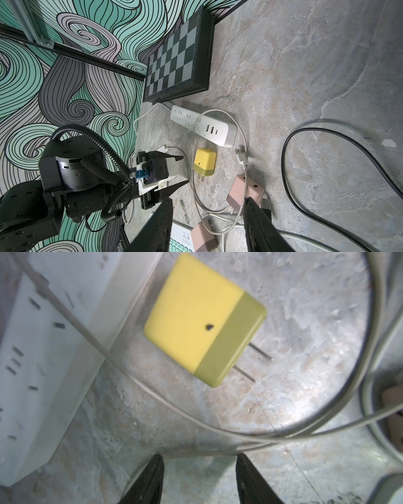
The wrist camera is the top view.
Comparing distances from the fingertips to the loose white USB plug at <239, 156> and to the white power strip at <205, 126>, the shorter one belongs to the loose white USB plug.
